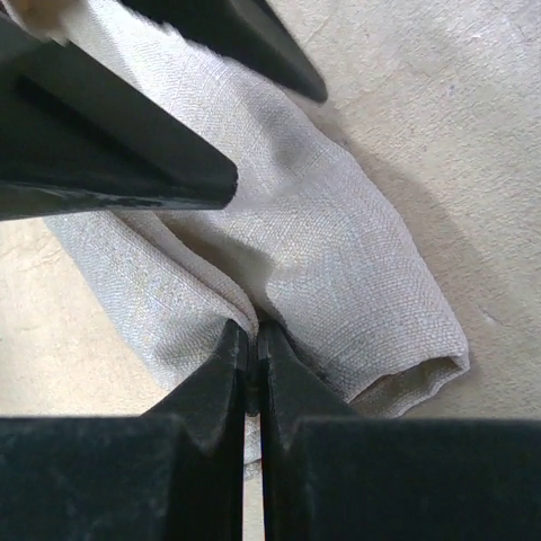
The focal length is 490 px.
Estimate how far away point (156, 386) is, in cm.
19.7
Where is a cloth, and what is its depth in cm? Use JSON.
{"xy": [304, 256], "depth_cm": 13.5}
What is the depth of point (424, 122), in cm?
12.6
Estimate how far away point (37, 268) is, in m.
0.26
